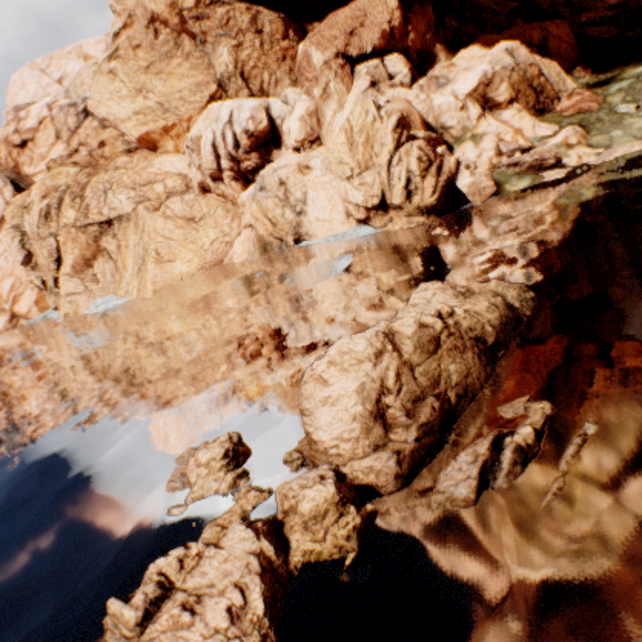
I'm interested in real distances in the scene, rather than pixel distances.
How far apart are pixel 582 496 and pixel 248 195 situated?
121 feet

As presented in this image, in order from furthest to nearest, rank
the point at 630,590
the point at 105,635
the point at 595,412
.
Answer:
the point at 595,412, the point at 105,635, the point at 630,590

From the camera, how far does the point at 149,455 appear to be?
15968 mm

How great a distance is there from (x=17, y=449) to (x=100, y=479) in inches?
303

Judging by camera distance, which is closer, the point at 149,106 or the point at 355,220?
the point at 355,220

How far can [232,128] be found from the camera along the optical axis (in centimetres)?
4413

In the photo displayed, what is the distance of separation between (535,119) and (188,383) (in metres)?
29.5

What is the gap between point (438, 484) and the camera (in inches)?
382

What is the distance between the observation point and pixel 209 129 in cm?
4451

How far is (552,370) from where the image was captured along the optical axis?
40.3 ft

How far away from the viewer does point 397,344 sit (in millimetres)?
11664

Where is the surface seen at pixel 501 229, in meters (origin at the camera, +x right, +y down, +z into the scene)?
(8.60, -4.47, 23.61)

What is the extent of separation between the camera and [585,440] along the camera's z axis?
9870 mm

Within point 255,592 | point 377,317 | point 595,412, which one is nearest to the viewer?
point 255,592

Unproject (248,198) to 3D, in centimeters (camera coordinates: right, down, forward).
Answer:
(-631, -1064, 4136)

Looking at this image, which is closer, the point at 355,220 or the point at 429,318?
the point at 429,318

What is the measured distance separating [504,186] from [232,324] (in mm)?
18622

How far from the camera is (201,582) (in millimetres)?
9315

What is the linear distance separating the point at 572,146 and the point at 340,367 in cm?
2758

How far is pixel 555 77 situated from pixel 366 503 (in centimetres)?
3926

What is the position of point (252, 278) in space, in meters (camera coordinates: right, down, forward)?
(-4.86, -3.11, 34.33)

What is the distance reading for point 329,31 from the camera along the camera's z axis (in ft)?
123

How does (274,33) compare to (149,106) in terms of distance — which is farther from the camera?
(149,106)
